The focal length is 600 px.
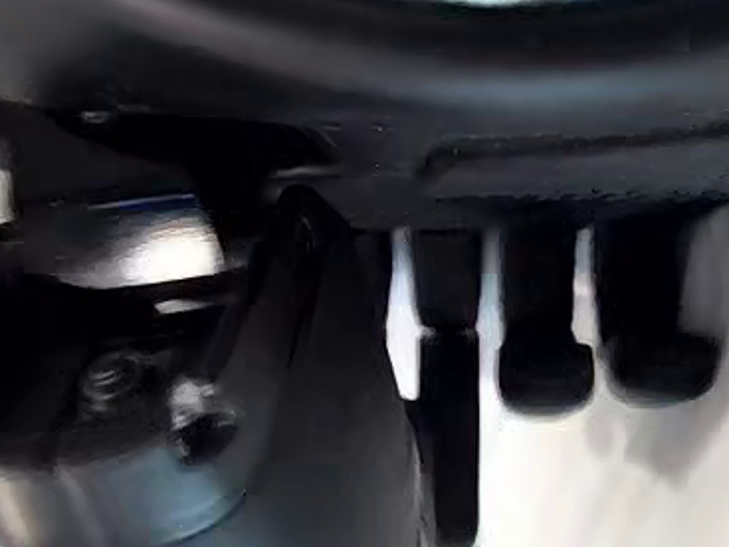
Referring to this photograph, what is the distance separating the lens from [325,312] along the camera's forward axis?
0.064m

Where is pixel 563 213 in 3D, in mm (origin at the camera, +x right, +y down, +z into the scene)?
(33, -10, 97)

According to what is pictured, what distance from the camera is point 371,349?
7.1 cm

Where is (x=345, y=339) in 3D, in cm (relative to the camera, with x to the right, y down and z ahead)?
(-0.2, 0.7, 6.6)

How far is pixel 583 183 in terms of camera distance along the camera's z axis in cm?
6.5

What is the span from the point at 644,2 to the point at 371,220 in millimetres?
47

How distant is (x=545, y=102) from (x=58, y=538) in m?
0.056

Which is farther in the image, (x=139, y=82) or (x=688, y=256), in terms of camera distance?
(x=688, y=256)

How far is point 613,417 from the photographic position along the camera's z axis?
0.134 m

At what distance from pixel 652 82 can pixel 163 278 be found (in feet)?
0.159

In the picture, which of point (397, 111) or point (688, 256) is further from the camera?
point (688, 256)

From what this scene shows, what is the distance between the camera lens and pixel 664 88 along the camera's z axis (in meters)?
0.048

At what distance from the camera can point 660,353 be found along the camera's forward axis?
10.6 cm

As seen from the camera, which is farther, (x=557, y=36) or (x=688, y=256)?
(x=688, y=256)

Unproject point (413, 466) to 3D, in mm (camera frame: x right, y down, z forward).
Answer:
(7, 27, 83)

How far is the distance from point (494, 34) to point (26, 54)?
4.4 cm

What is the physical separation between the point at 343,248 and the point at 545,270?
53mm

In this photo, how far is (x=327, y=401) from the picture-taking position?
0.062 m

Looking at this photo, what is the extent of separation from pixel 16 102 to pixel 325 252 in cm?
3.6

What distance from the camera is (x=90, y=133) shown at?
2.55 inches

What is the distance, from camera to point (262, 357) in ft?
0.183
